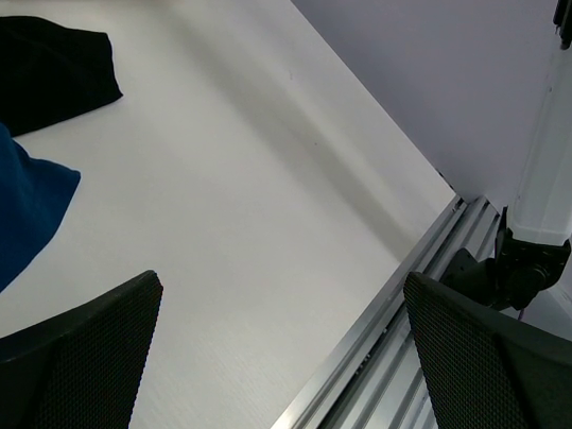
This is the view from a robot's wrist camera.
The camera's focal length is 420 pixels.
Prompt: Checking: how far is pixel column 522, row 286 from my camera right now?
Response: 442 millimeters

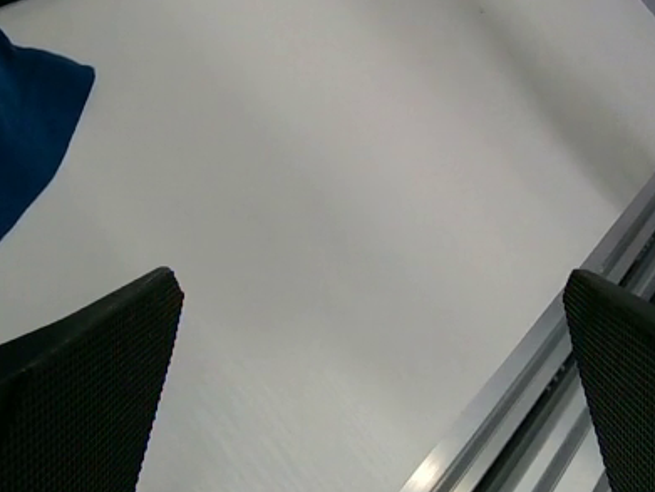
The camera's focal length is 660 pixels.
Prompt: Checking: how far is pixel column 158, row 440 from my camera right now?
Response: 272 millimeters

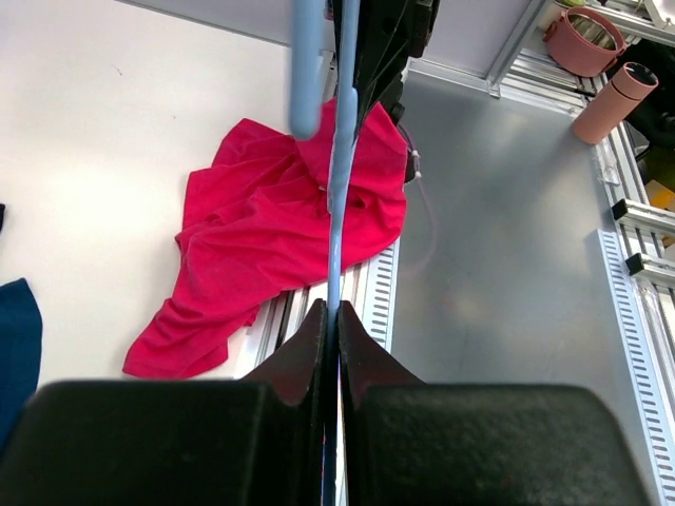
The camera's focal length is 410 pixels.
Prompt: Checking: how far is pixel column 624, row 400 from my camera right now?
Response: 529 millimeters

